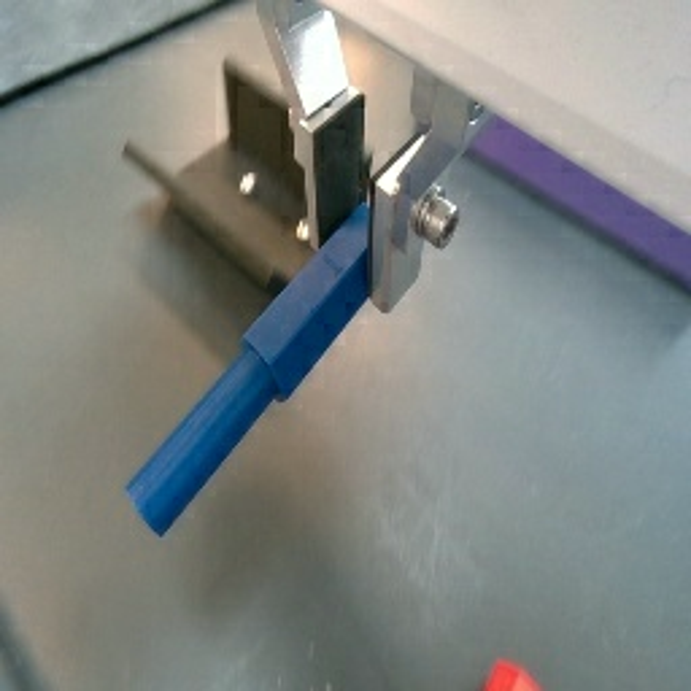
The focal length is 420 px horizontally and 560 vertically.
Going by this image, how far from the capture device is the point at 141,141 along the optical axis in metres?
0.311

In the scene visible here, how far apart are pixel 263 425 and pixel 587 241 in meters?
0.245

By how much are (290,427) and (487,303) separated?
0.136 metres

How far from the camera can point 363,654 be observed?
0.540ft

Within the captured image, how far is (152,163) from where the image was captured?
0.240 meters

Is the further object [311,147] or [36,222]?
[36,222]

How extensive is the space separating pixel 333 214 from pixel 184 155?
0.666 feet

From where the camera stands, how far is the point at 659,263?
27.8 cm

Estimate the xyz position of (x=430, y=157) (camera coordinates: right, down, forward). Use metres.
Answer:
(0.025, -0.037, 0.112)

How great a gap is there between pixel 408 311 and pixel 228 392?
0.146m

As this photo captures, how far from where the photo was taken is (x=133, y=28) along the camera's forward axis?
370mm

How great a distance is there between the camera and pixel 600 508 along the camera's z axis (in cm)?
20.1

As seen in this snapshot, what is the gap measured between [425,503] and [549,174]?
0.211m

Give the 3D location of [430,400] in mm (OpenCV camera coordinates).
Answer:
(49, 22, 223)

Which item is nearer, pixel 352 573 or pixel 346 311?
pixel 346 311

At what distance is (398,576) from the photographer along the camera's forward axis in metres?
0.180

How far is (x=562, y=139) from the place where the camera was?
6.4cm

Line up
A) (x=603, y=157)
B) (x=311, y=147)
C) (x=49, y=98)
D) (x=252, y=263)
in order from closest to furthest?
(x=603, y=157) < (x=311, y=147) < (x=252, y=263) < (x=49, y=98)

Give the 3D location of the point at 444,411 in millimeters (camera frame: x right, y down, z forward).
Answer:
(56, 26, 220)

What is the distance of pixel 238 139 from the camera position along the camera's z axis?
0.302 m

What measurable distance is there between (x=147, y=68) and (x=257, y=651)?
360mm

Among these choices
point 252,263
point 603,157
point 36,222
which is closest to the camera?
point 603,157
